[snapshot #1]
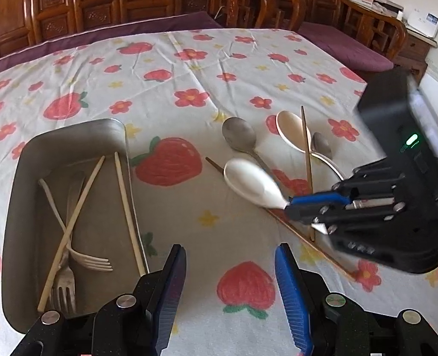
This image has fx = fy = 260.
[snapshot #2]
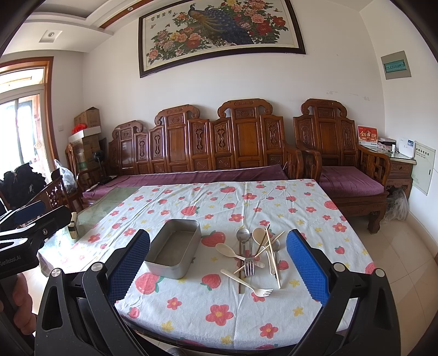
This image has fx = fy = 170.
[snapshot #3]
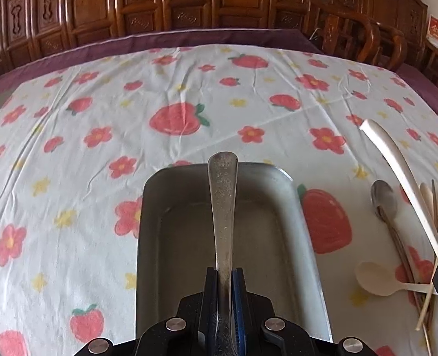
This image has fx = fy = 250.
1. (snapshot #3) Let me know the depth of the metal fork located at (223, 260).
~118 mm
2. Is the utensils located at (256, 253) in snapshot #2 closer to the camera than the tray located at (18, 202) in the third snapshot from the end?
no
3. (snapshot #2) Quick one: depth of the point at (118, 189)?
~1096 mm
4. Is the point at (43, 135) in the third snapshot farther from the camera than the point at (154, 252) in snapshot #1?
yes
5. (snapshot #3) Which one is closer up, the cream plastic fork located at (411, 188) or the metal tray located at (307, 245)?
the cream plastic fork
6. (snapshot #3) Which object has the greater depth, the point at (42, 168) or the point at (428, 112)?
the point at (428, 112)
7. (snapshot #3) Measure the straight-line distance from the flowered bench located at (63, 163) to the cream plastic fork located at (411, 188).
~355 mm
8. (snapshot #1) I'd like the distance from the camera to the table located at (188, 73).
~448 mm
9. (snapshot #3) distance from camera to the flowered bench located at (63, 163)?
~287 mm
